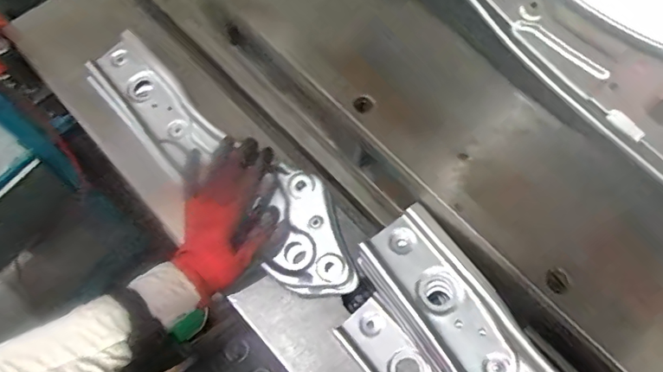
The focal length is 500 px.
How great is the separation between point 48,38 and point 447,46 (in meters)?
0.596

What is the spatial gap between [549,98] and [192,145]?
16.18 inches

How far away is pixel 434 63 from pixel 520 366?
345mm

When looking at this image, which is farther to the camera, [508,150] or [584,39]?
[508,150]

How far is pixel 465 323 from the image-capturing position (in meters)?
0.461

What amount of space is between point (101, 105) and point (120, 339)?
39.5cm

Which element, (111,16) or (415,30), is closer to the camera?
(415,30)

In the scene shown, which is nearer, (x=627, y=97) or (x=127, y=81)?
(x=627, y=97)

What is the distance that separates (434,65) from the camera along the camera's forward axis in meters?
0.593

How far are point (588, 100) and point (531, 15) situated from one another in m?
0.094

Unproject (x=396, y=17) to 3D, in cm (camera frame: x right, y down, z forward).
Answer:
(7.6, -19.5, 57.6)

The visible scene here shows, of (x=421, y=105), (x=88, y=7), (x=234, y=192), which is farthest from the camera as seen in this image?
(x=88, y=7)

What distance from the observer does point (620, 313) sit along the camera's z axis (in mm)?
505

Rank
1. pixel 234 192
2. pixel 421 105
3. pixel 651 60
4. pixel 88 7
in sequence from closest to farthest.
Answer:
1. pixel 651 60
2. pixel 234 192
3. pixel 421 105
4. pixel 88 7

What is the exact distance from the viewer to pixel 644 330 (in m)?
0.489

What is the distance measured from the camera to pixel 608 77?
43.4cm

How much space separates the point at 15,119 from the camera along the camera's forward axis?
0.917 m

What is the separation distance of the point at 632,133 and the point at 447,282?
0.213 meters

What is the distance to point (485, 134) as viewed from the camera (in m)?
0.589

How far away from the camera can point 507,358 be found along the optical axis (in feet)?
1.439

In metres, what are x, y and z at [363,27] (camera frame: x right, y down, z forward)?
(0.037, -0.187, 0.583)

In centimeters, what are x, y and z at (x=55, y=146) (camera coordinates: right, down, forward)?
(-59.0, -8.4, 106.1)

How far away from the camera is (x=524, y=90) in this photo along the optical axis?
56.7cm
